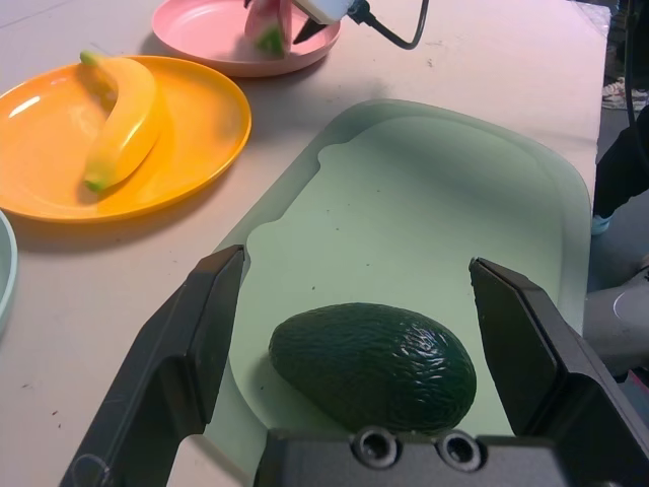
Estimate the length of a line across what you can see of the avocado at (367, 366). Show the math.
True size ≈ 9.0 cm
Opposite edges: (272, 363), (475, 371)
Apparent size = √((475 - 272)² + (371 - 363)²) = 203 px
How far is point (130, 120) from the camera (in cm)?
29.7
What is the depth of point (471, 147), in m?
0.347
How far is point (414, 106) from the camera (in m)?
0.387
